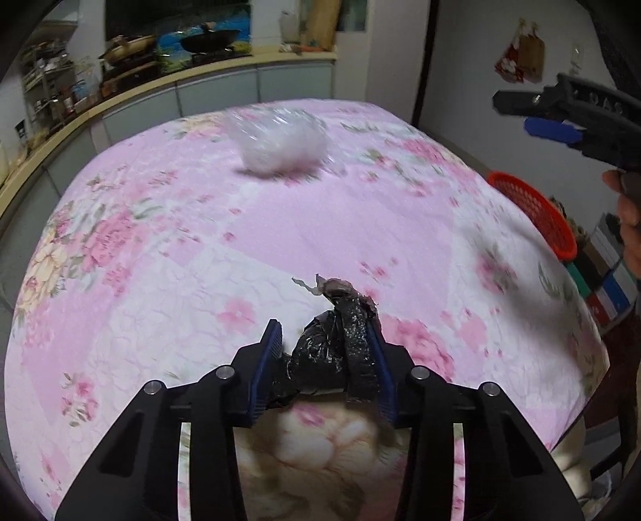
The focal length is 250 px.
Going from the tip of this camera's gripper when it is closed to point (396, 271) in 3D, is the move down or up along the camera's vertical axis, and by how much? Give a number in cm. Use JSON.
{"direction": "up", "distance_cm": 3.1}

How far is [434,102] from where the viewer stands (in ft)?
5.986

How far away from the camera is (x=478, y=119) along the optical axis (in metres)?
1.517

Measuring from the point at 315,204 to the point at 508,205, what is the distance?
0.769 ft

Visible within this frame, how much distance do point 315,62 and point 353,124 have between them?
903 millimetres

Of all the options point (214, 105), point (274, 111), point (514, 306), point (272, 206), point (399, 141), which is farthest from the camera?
point (214, 105)

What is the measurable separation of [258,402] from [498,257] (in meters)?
0.222

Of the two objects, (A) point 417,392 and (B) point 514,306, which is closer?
(A) point 417,392

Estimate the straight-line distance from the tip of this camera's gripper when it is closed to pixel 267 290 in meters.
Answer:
0.048

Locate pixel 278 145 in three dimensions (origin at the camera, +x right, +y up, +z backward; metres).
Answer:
(-0.039, 0.114, -0.212)

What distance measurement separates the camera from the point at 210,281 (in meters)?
0.161

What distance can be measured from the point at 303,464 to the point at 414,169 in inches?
11.89

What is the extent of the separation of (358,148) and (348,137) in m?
0.039

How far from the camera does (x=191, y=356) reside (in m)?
0.126

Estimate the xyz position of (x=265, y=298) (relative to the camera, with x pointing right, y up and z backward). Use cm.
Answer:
(-3.5, -2.1, -15.5)

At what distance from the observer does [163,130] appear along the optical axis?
1.097ft

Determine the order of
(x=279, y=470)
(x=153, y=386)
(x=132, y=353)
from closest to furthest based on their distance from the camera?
(x=153, y=386)
(x=279, y=470)
(x=132, y=353)

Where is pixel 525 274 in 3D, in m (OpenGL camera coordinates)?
(0.194, -0.008, -0.173)

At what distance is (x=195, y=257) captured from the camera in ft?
0.567

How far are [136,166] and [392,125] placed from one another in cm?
41.4

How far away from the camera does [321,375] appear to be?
89 millimetres

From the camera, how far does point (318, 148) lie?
0.239 meters

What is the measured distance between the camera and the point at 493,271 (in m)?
0.173

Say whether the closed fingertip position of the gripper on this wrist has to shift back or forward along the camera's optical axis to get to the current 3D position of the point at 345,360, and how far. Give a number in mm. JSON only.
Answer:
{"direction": "back", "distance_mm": 42}

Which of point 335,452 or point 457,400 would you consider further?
point 335,452

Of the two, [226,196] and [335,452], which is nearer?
[335,452]

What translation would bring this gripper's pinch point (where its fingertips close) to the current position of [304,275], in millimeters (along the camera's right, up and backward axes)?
(-10, 29, -38)
